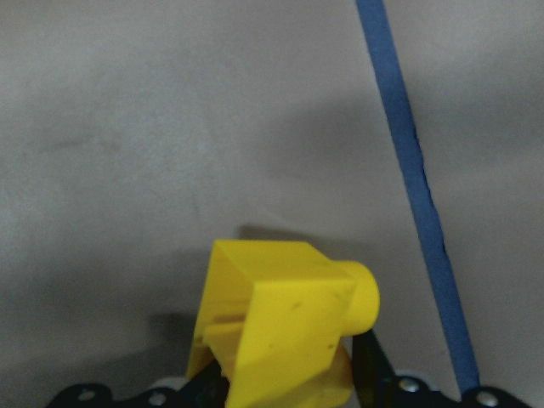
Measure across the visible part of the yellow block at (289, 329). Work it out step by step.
Physical size ~ 4.7 cm
Edges: (199, 310), (340, 341)
Apparent size = sqrt((340 - 199)**2 + (341 - 310)**2) = 144 px
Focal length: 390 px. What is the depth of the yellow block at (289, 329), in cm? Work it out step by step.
Depth = focal length * physical size / apparent size = 390 * 4.7 / 144 = 12.7 cm
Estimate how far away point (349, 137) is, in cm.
15.5
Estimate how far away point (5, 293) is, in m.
0.16
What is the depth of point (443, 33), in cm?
15.1
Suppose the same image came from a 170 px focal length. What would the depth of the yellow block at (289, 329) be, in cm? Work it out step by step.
Depth = focal length * physical size / apparent size = 170 * 4.7 / 144 = 5.5 cm
